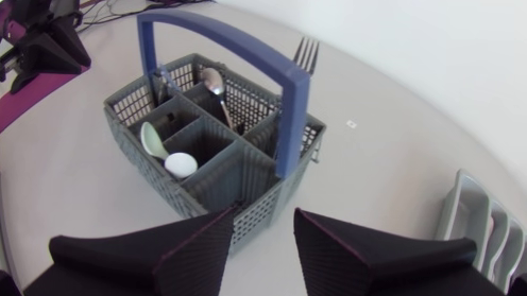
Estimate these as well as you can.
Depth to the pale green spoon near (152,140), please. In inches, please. About 7.9 inches.
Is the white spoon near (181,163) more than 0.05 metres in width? No.
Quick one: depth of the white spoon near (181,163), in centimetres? About 18.9 centimetres.
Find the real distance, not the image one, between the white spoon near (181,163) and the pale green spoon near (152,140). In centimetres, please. About 4.0 centimetres.
